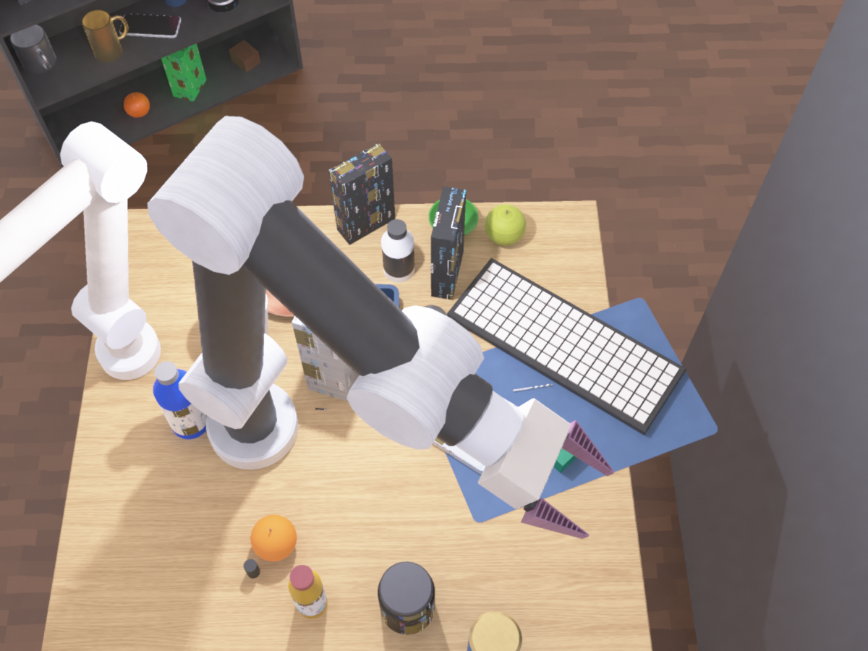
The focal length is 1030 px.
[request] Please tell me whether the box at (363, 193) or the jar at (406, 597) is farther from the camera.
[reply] The box is deeper.
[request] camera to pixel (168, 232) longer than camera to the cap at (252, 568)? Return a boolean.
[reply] False
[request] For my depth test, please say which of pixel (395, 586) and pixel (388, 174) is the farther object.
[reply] Pixel (388, 174) is further.
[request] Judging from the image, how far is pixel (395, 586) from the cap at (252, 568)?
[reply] I'd say 0.7 ft.
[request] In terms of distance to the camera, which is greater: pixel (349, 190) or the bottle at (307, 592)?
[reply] It's pixel (349, 190).
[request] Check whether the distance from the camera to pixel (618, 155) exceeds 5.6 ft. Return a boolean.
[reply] True
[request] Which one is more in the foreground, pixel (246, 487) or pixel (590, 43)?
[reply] Looks like pixel (246, 487).
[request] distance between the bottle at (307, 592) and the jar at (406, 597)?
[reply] Roughly 0.4 ft.
